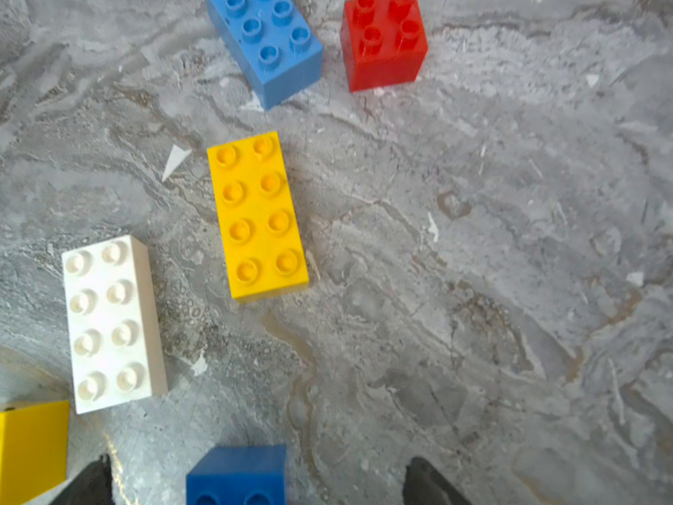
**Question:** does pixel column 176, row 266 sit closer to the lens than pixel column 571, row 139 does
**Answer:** yes

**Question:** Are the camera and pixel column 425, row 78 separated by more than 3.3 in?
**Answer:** yes

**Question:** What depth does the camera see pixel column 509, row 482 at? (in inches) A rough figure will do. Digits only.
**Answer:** 6

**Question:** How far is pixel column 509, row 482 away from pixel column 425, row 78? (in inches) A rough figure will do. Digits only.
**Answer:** 7

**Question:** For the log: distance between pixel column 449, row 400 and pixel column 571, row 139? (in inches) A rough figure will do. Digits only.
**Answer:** 5

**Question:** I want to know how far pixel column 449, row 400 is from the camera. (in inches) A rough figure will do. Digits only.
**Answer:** 6

